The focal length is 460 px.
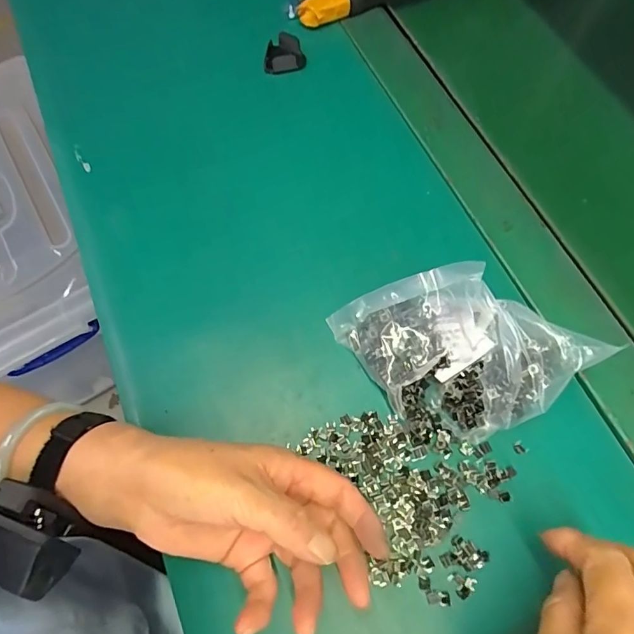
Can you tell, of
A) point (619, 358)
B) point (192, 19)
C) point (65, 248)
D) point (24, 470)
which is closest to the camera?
point (24, 470)

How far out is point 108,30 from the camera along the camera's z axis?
2.137 feet

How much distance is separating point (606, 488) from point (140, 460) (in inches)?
11.38

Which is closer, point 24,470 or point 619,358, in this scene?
point 24,470

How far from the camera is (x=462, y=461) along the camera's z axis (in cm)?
30.1

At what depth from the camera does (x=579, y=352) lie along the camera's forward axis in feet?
0.921

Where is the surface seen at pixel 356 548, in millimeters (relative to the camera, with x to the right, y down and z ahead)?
(23, 132, 260)

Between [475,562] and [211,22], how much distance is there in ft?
2.599

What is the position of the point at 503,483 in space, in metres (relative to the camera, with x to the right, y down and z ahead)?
(0.122, 0.109, 0.296)

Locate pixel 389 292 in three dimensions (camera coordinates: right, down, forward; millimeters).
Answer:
(49, -17, 309)

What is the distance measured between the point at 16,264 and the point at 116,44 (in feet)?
1.323

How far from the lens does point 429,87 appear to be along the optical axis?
0.426m

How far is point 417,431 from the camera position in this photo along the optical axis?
1.008 ft

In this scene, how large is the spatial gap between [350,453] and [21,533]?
187 millimetres

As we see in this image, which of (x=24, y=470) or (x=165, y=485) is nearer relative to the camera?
(x=165, y=485)

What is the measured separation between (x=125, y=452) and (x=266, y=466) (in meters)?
0.076

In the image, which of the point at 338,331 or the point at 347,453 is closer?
the point at 347,453

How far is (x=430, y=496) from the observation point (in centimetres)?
29.1

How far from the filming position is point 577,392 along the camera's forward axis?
31.4 centimetres

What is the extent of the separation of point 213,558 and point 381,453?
0.119 m

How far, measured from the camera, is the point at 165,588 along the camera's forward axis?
385 millimetres

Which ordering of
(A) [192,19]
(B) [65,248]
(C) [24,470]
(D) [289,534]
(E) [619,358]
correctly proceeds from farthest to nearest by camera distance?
(B) [65,248] > (A) [192,19] > (E) [619,358] > (C) [24,470] > (D) [289,534]

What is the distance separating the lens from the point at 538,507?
0.958 feet
